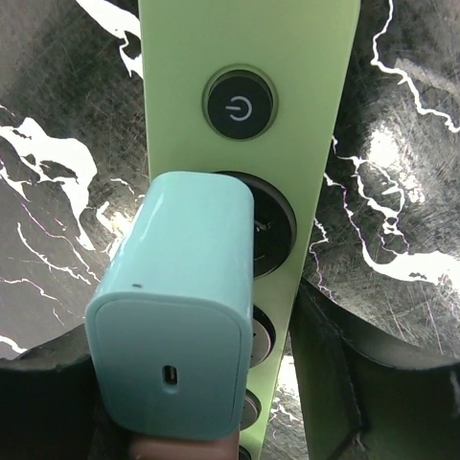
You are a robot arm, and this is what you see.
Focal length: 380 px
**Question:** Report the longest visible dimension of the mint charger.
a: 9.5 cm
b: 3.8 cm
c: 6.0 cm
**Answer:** c

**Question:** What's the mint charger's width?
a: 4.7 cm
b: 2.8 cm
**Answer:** b

